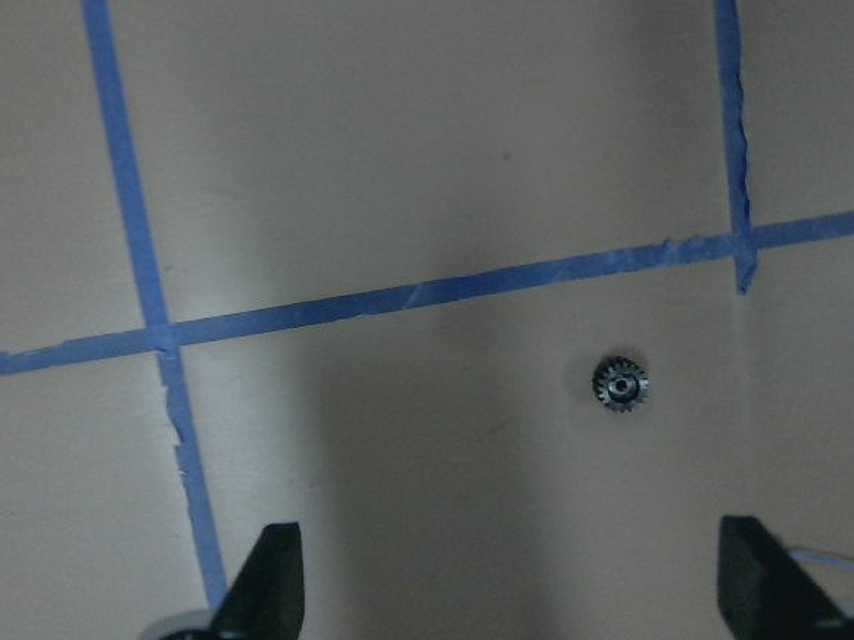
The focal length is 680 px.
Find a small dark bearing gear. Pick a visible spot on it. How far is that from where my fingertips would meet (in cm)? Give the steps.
Where the fingertips would meet: at (506, 534), depth ≈ 16.0 cm
Small dark bearing gear: at (620, 383), depth ≈ 28.6 cm
Ahead = object depth − fingertip depth = 28.6 − 16.0 = 12.6 cm
Right of the fingertips ≈ 5.8 cm
Down from the fingertips ≈ -1.8 cm
Straight-line distance = √(ahead² + right² + down²) = √(12.6² + 5.8² + (-1.8)²) = 14.0 cm
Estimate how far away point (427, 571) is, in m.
0.300
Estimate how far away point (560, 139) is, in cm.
27.4
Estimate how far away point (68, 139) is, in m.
0.269
